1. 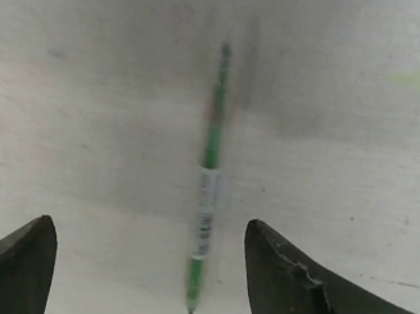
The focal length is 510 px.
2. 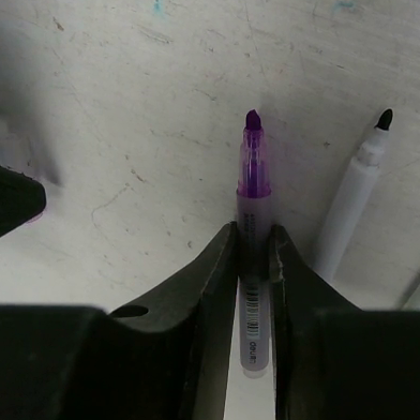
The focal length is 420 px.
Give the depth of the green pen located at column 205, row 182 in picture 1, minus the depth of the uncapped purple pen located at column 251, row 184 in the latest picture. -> 0.067 metres
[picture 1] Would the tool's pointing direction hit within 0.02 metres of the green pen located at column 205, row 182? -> no
